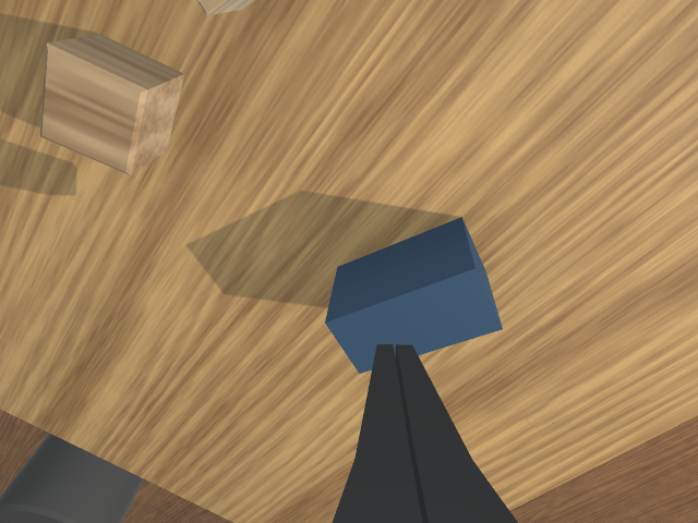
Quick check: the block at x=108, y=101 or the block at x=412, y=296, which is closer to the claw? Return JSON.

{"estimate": "block at x=412, y=296"}

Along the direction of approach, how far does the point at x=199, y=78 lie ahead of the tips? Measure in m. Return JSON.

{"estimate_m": 0.073}

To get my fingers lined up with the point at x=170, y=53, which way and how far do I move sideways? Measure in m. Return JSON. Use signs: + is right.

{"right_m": -0.081}

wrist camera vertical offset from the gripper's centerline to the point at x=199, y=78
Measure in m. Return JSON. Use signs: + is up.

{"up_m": 0.078}

